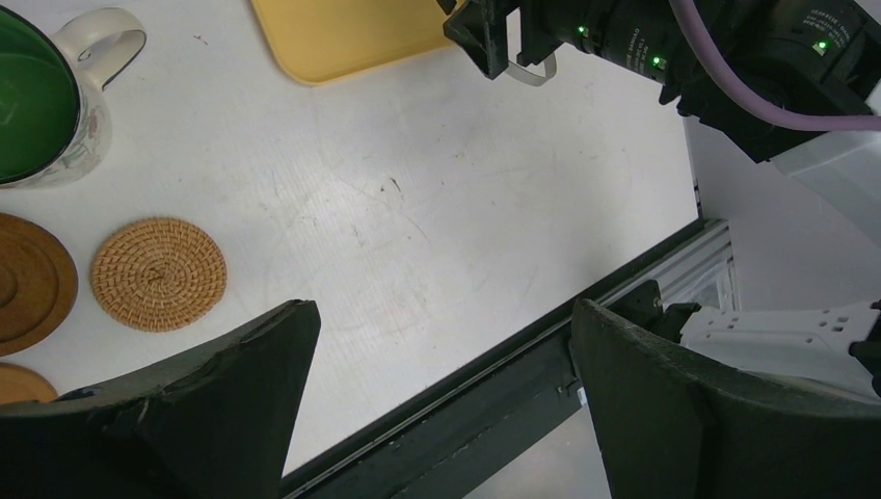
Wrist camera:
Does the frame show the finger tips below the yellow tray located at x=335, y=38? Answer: Yes.
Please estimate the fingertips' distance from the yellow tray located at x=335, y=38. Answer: About 378 millimetres.
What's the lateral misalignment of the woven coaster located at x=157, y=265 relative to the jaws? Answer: 246 millimetres left.
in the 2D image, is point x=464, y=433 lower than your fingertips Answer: Yes.
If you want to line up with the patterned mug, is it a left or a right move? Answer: Left.
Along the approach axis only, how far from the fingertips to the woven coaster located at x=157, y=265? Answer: About 153 millimetres.
